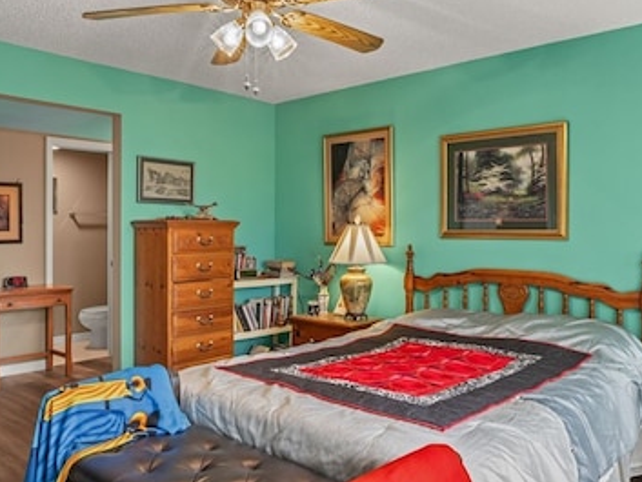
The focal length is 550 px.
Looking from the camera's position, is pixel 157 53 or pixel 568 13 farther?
pixel 157 53

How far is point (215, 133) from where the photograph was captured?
15.8ft

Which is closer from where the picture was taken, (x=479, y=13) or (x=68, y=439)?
(x=68, y=439)

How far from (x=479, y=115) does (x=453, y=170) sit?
1.39 ft

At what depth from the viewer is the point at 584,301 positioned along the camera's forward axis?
11.1 ft

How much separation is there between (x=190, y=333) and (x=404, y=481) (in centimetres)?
295

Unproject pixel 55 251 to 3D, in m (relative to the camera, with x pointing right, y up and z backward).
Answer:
(-3.10, -0.12, -6.47)

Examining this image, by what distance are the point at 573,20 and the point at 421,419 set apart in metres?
2.52

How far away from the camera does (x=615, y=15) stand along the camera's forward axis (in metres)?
3.04

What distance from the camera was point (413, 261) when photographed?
425 cm

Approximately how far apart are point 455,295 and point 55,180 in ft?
16.2

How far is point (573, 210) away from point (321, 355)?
1.87 metres

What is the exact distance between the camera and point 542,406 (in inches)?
83.0

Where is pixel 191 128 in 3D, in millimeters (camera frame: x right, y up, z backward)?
(-1087, 954, -4637)

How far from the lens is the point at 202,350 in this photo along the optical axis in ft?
13.6

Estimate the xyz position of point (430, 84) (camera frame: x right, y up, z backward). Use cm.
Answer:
(83, 119, -414)

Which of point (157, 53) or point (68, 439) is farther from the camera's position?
point (157, 53)

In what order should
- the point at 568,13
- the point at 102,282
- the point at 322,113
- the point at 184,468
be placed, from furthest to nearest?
1. the point at 102,282
2. the point at 322,113
3. the point at 568,13
4. the point at 184,468

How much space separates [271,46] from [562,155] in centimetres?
218

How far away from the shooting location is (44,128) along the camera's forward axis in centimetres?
542

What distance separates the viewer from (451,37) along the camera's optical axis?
11.2ft

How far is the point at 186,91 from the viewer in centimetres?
457

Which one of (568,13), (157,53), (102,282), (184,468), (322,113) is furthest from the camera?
(102,282)
